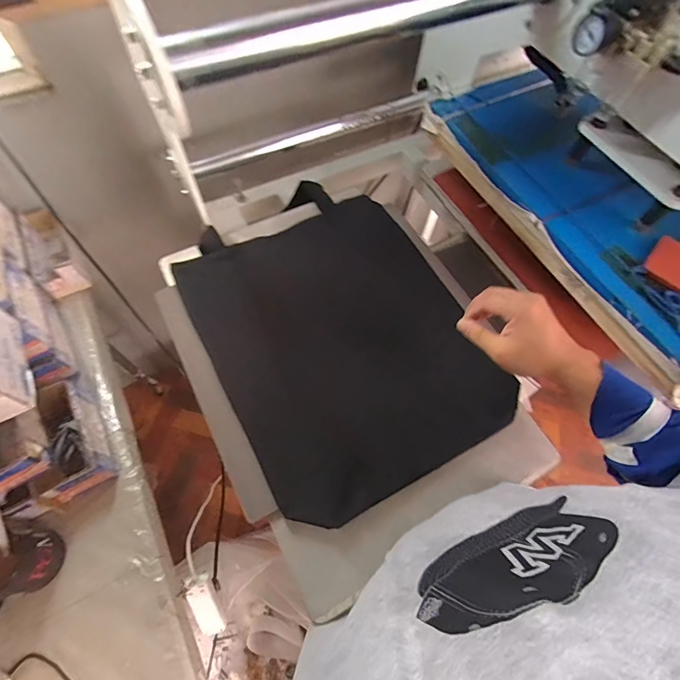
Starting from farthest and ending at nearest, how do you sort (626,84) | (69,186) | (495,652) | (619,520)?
1. (69,186)
2. (626,84)
3. (619,520)
4. (495,652)

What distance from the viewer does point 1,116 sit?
26.10 inches

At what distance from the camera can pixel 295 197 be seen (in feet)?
2.702

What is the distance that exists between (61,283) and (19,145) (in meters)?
0.262

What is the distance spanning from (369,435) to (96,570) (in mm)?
450

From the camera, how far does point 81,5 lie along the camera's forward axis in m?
0.556

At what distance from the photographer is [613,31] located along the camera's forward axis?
1.441ft

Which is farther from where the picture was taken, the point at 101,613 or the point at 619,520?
the point at 101,613

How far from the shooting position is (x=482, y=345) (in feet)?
1.408

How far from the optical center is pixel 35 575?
0.509 m

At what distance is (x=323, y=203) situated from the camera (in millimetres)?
730

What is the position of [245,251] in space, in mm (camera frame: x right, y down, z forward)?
(-159, -149, 638)

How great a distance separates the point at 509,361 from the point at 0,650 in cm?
76.8

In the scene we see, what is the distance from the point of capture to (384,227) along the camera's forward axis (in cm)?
69.9

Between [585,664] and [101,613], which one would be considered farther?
[101,613]

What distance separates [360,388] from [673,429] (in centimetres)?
36.2

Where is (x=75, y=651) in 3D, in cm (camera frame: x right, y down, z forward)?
(-36.0, 42.4, 51.7)

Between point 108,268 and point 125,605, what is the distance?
764mm

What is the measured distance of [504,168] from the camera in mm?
599

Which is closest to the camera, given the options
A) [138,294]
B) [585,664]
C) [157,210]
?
[585,664]

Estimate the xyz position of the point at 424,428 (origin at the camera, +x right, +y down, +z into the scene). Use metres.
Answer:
(0.125, 0.131, 0.561)

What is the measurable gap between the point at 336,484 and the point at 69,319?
0.603m

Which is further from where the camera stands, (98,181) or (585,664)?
(98,181)
